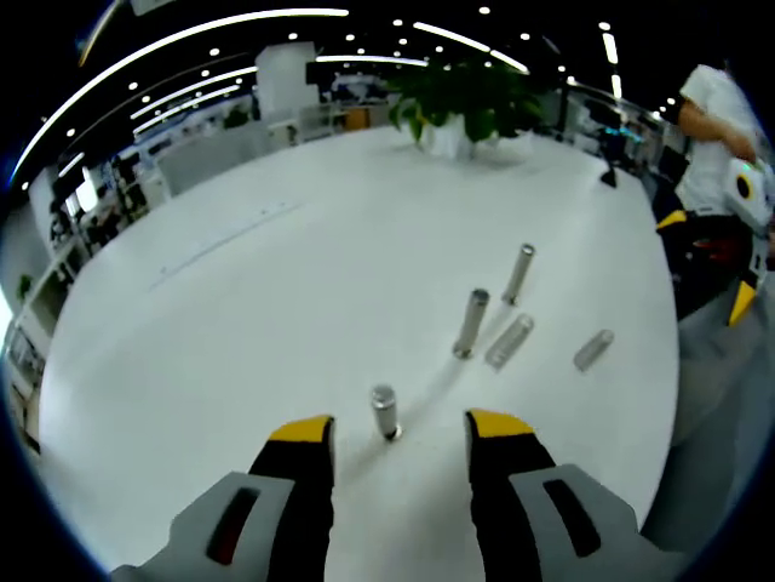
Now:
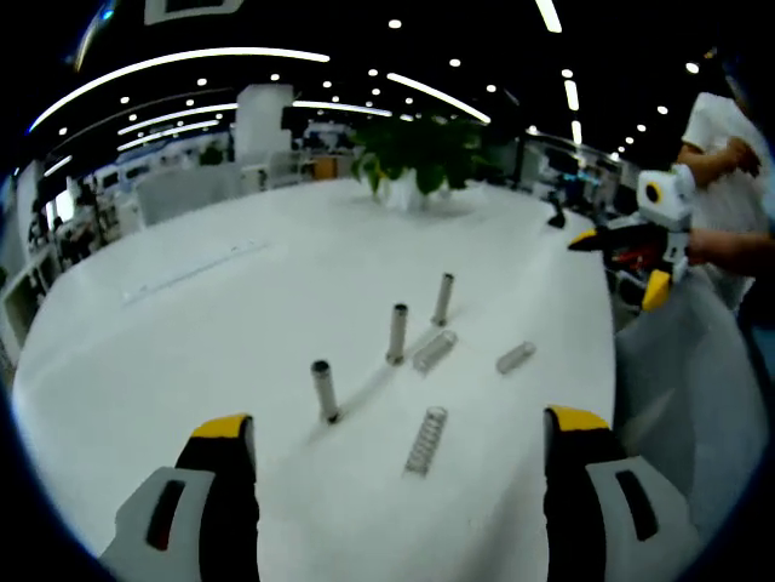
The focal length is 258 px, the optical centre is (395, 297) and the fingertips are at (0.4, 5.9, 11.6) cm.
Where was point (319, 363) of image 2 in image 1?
[378, 390]
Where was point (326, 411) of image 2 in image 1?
[384, 430]
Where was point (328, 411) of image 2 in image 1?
[386, 427]
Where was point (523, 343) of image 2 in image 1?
[601, 331]
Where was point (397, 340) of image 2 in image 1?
[470, 331]
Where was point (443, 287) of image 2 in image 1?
[520, 263]
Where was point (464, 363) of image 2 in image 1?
[539, 353]
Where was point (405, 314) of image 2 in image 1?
[485, 304]
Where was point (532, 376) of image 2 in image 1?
[610, 373]
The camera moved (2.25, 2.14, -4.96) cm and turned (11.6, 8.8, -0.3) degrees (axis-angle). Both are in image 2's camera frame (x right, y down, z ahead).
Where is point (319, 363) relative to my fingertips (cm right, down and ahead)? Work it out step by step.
Match in image 1: (378, 390)
Lens distortion: small
With the camera's turn undone = (378, 390) rotated by (-11.6, -8.8, 0.3) degrees = (333, 458)
Shift in y = 458 − 363 = 95 px
Pixels from centre = 458 − 297 = 161 px
Depth = (focal length × move down − pixels from centre × move ahead) ÷ shift = (258 × 2.14 − 161 × (-4.96)) ÷ 95 = (552.12 − (-798.56)) ÷ 95 = 1350.68 ÷ 95 = 14.2 cm
Right of the camera ≈ -4.5 cm
Down from the camera ≈ 3.8 cm
Offset = (right, down, depth) − fingertips = (-4.5, 3.8, 14.2) − (0.4, 5.9, 11.6) = (-4.9, -2.1, 2.6) cm
Would the fingertips close on that exact spot? no
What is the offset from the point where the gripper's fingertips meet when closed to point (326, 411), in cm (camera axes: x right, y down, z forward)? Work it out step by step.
Match in image 1: (384, 430)
Lens distortion: small
With the camera's turn undone = (384, 430) rotated by (-11.6, -8.8, 0.3) degrees = (338, 509)
Shift in y = 509 − 411 = 98 px
Pixels from centre = 509 − 297 = 212 px
Depth = (focal length × move down − pixels from centre × move ahead) ÷ shift = (258 × 2.14 − 212 × (-4.96)) ÷ 98 = (552.12 − (-1051.52)) ÷ 98 = 1603.64 ÷ 98 = 16.4 cm
Right of the camera ≈ -4.8 cm
Down from the camera ≈ 8.0 cm
Offset = (right, down, depth) − fingertips = (-4.8, 8.0, 16.4) − (0.4, 5.9, 11.6) = (-5.2, 2.1, 4.8) cm
Would the fingertips close on that exact spot? no
